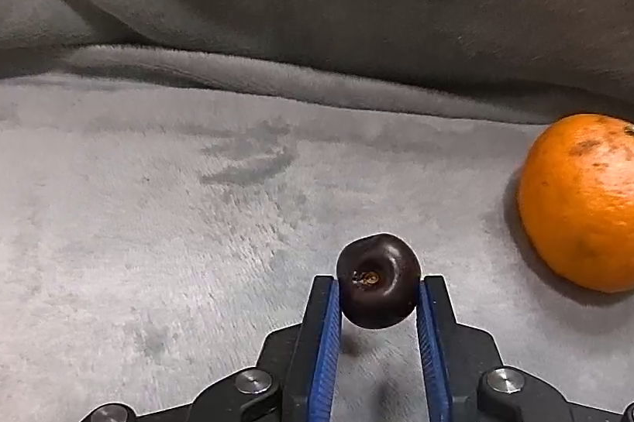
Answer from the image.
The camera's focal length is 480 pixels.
### Tell me which is wider in reality: the small dark cherry seen at (377, 290) or the big orange seen at (606, 201).
A) the big orange B) the small dark cherry
A

### Which direction in the image, down or up, should the small dark cherry seen at (377, 290) be moved toward the big orange seen at (606, 201)?
A) down B) up
B

### With the small dark cherry seen at (377, 290) as the reference, is the big orange seen at (606, 201) to its left or right in the image?
A) left B) right
B

